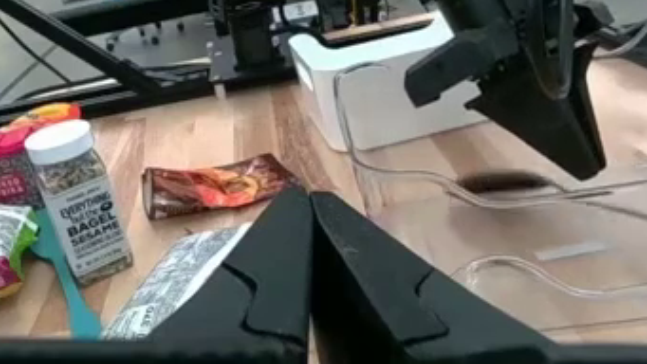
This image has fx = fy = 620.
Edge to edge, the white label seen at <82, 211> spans 4.1 centimeters.
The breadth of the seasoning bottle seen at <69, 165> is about 4.6 centimeters.
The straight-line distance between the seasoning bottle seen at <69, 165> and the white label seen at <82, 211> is 3.7 centimeters.
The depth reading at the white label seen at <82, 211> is 42.3 centimeters.
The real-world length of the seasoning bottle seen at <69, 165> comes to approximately 11.3 centimeters.
